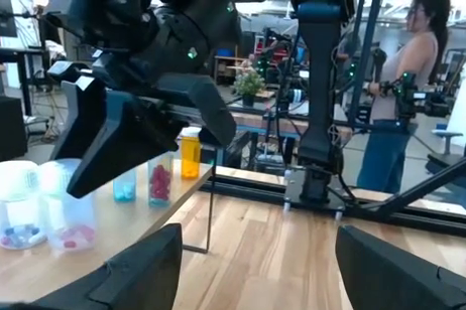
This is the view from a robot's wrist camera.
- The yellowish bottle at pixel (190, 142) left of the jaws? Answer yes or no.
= Yes
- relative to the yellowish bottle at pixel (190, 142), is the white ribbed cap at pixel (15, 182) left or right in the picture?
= left
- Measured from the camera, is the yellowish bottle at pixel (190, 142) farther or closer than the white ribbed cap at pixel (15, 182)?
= farther
